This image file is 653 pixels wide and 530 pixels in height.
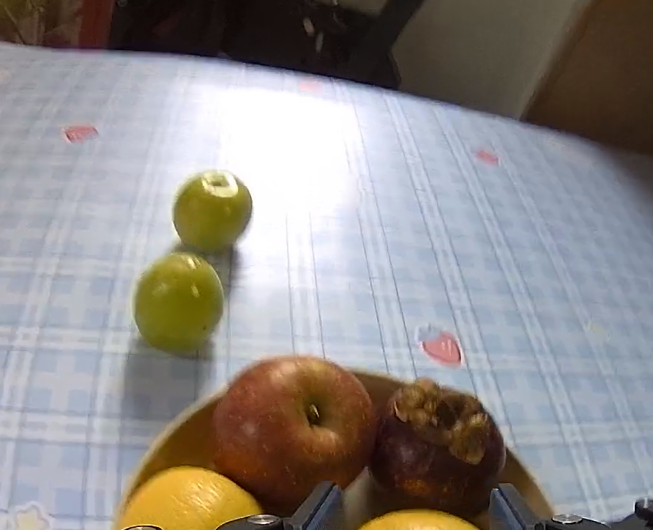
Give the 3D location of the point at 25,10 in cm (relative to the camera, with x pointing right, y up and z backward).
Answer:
(-55.2, 47.5, -80.1)

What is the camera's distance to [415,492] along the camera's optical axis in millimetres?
198

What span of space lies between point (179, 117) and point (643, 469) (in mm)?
421

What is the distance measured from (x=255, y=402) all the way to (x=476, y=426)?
0.086 m

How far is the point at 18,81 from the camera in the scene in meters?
0.424

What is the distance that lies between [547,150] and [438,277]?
28.6 cm

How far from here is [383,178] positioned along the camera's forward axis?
1.385ft

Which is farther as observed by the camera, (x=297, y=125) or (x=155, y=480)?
(x=297, y=125)

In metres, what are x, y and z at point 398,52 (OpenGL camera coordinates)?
(0.164, 0.553, -1.330)

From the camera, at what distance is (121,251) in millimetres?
308

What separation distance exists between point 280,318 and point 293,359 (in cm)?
9.3

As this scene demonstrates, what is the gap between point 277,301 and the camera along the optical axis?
0.307m

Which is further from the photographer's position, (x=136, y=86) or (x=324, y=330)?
(x=136, y=86)

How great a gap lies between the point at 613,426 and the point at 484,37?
1149mm

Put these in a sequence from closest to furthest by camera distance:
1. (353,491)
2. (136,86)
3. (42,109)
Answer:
(353,491), (42,109), (136,86)

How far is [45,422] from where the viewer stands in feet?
0.732

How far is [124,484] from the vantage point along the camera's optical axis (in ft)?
0.699

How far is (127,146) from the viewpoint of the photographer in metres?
0.380

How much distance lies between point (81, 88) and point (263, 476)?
1.285 ft

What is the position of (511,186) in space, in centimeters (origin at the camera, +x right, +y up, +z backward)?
(16.2, 7.4, -46.8)

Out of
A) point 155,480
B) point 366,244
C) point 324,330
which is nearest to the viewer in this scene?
point 155,480

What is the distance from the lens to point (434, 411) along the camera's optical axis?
0.203 meters
